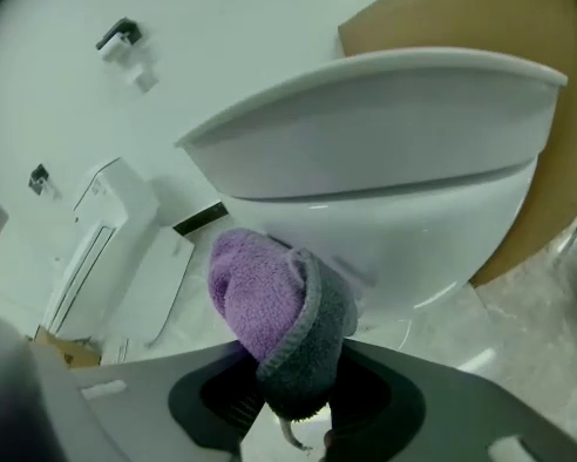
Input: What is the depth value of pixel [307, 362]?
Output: 5.7 centimetres
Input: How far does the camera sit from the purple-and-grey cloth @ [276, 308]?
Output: 6.5 centimetres
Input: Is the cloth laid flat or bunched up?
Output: The cloth is bunched up.
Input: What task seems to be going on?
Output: Wiping a white bathroom fixture
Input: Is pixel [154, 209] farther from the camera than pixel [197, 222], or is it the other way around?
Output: Pixel [197, 222]
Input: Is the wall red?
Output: No, it's pale.
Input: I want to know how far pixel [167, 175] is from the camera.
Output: 89.4 centimetres
